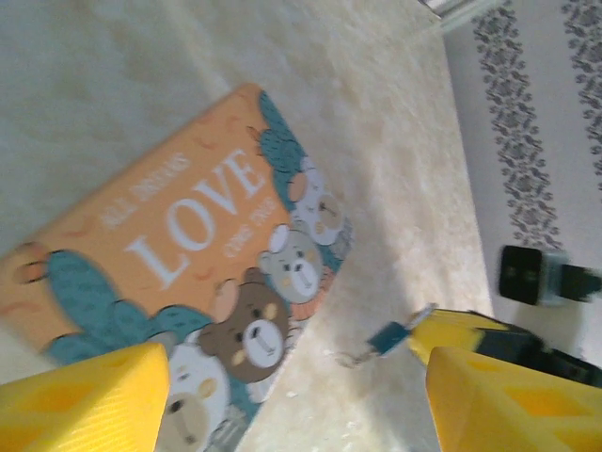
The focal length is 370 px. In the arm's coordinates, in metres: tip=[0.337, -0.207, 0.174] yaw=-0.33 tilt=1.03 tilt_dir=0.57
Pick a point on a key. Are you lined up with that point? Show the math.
Key: pixel (388, 337)
Spot straight below the gripper: (89, 346)
Error right in the image ≈ 0.149 m
Error up in the image ≈ 0.007 m
Image right, in the arm's axes = (cos(yaw), sin(yaw)) = (cos(-0.33), sin(-0.33)) = (0.946, -0.324)
Image up, in the arm's axes = (-sin(yaw), cos(yaw)) = (0.324, 0.946)
Move = error right × image right + error up × image up = 0.149 × (0.946, -0.324) + 0.007 × (0.324, 0.946) = (0.143, -0.042) m
Goal = tip + move = (0.337, -0.207) + (0.143, -0.042) = (0.480, -0.249) m
Length of the move = √(0.143² + (-0.042)²) = 0.149 m
Lined up (within 0.02 m)? 0.149 ≥ 0.02, so no
